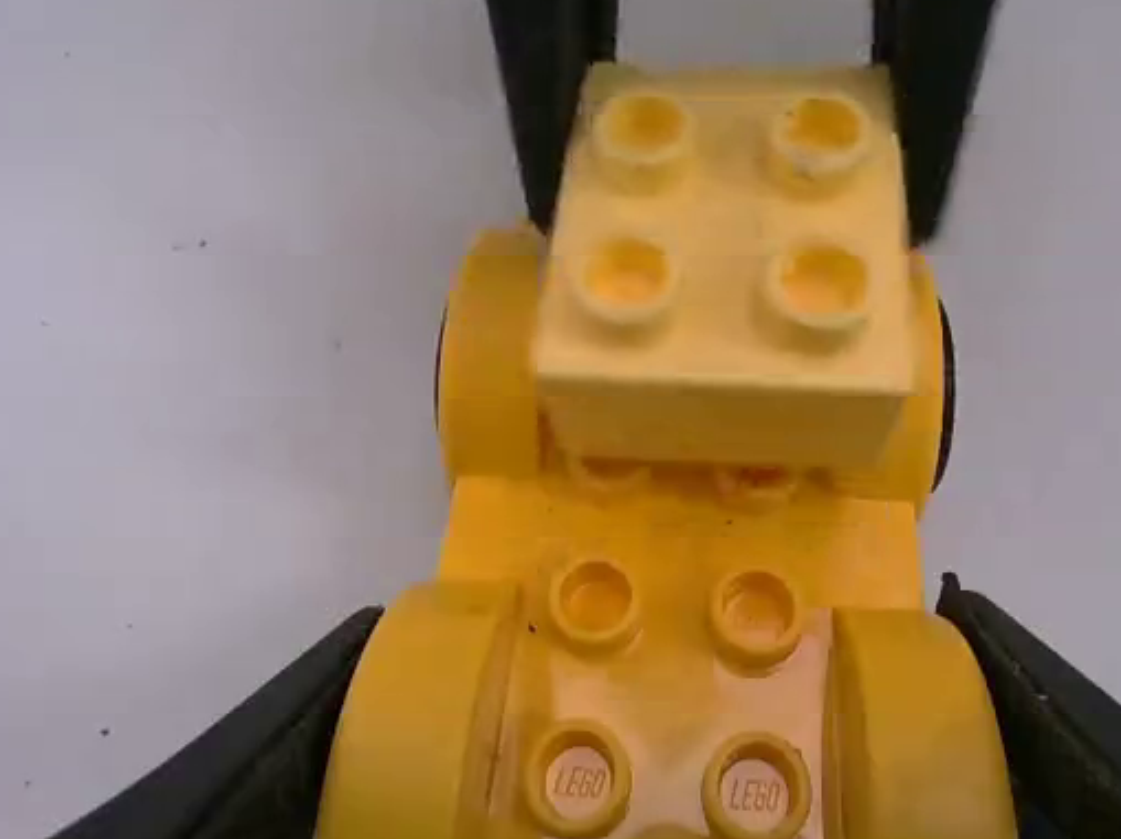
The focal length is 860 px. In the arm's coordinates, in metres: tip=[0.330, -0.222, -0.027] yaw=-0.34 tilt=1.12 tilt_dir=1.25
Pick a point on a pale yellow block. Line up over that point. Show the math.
Pale yellow block: at (723, 327)
Where the gripper would land: (666, 646)
Error right in the image ~ 0.008 m
Error up in the image ~ 0.014 m
Image right, in the arm's axes = (cos(yaw), sin(yaw)) = (cos(-0.34), sin(-0.34)) = (0.943, -0.333)
Image up, in the arm's axes = (-sin(yaw), cos(yaw)) = (0.333, 0.943)
Move = error right * image right + error up * image up = 0.008 * (0.943, -0.333) + 0.014 * (0.333, 0.943) = (0.012, 0.011) m
Target = tip + move = (0.330, -0.222) + (0.012, 0.011) = (0.342, -0.211) m
Length of the move = sqrt(0.012**2 + 0.011**2) = 0.016 m
Lined up already (within 0.02 m)? 0.016 < 0.02, so yes
